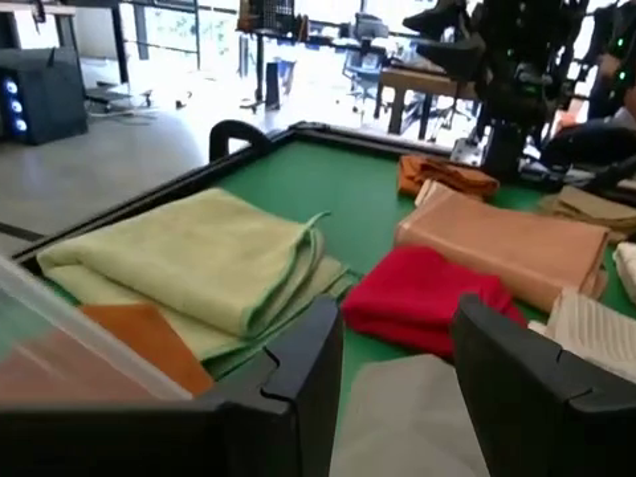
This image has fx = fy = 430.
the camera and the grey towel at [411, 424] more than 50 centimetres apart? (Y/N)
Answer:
N
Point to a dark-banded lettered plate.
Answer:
not in this picture
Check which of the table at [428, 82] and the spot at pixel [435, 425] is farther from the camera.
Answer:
the table at [428, 82]
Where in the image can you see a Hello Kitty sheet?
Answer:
not in this picture
